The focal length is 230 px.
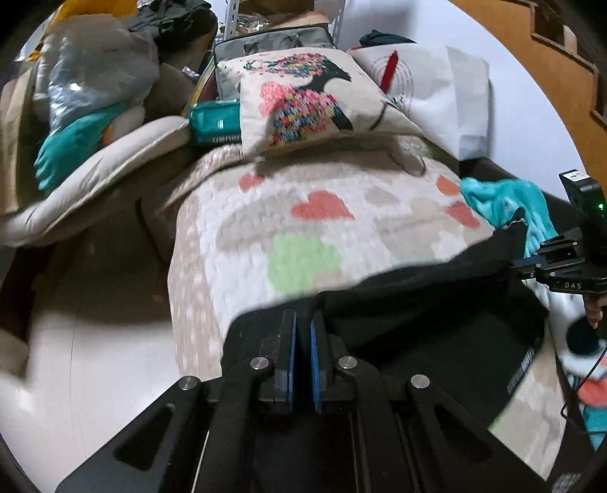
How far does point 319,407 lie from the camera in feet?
0.194

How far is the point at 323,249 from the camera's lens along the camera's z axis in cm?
30.4

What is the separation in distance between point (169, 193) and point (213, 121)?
0.174 meters

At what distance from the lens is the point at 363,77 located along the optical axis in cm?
41.0

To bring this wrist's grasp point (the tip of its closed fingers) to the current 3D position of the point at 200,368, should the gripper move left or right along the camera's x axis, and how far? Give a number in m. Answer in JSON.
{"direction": "left", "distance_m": 0.109}

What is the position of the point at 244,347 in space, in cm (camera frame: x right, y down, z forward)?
(-3.1, 4.9, 11.4)

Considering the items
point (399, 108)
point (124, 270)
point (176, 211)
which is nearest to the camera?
point (176, 211)

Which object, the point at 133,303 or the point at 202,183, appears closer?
the point at 202,183

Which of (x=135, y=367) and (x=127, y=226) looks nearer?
(x=135, y=367)

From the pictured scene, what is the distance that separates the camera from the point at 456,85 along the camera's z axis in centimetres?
38.8

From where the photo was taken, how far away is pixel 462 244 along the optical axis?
0.359 metres

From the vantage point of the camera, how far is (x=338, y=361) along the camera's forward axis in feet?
0.237

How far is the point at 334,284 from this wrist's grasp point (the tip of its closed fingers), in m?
0.141

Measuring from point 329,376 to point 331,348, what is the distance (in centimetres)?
1.7

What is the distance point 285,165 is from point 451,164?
1.702 ft

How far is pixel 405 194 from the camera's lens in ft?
1.407

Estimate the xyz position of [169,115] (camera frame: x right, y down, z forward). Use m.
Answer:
(-0.379, -0.394, 0.492)

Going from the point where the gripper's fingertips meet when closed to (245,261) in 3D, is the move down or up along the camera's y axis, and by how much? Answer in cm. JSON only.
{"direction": "up", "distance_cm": 2.7}

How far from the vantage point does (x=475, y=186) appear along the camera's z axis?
0.429 meters

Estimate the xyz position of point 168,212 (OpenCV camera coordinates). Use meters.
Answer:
(-0.256, -0.080, 0.386)

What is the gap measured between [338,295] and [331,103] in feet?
1.235

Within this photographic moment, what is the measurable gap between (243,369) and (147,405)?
1.935 feet

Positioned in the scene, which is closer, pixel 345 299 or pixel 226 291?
pixel 345 299

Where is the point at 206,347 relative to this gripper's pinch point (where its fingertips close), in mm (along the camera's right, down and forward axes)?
(-101, 64, 88)

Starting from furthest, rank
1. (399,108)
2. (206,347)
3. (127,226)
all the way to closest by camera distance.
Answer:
(127,226) > (399,108) > (206,347)

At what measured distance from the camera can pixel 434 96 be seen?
0.445 meters

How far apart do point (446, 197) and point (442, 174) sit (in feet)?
0.393
